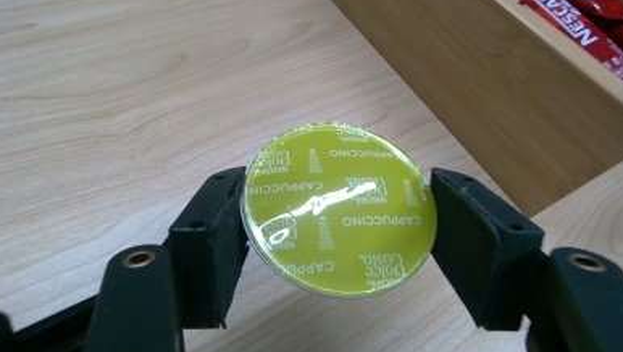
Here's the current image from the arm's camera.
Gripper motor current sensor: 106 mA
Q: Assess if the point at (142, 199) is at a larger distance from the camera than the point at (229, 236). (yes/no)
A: Yes
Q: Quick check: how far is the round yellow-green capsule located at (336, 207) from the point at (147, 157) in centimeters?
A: 13.2
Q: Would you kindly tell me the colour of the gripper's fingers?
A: Black
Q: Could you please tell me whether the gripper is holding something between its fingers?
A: Yes, the gripper is holding a round object between its fingers.
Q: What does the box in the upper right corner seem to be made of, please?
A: Wood or bamboo
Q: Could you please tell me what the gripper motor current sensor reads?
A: 106 mA
